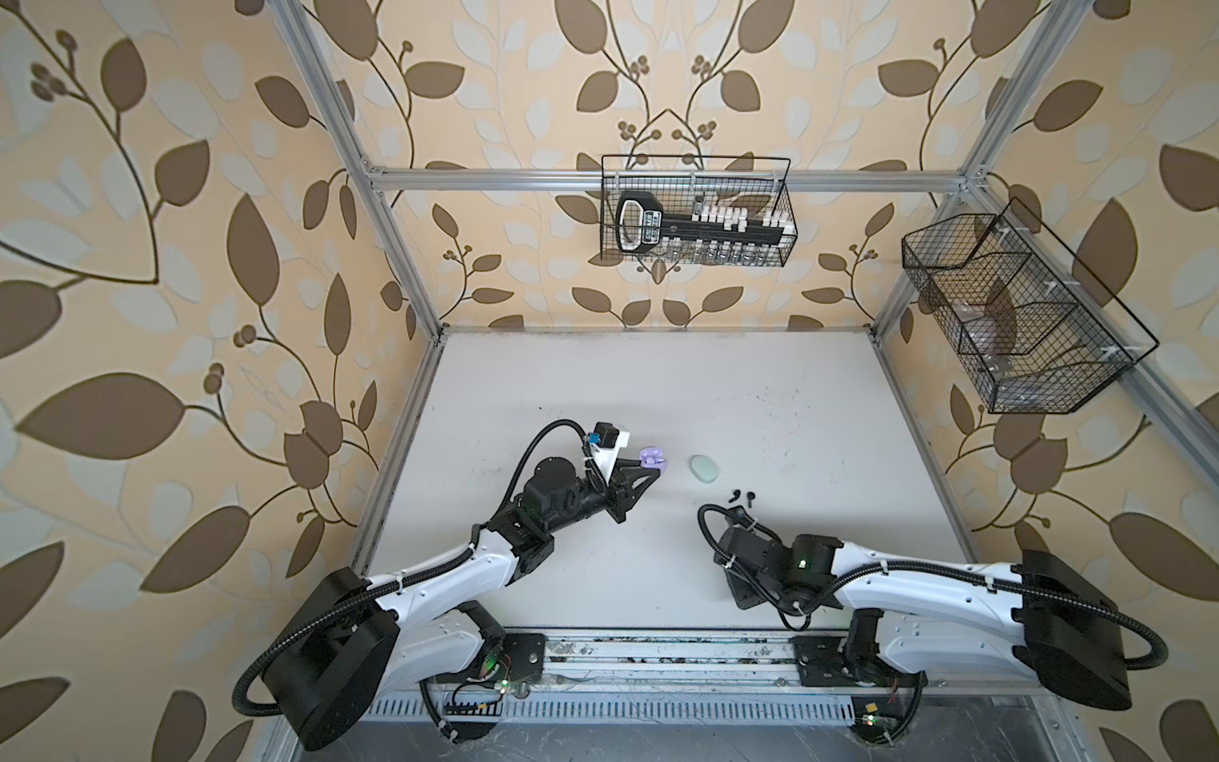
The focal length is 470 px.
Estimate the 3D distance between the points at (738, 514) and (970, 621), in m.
0.333
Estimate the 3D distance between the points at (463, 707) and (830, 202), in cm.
115.2
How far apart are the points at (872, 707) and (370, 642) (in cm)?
73.1
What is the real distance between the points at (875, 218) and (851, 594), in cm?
80.9
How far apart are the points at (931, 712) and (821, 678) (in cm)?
16.0
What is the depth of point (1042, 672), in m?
0.436
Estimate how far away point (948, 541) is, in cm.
87.5
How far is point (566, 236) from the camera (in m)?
1.034
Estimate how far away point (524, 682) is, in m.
0.726
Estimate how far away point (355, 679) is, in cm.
40.7
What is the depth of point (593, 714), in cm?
71.1
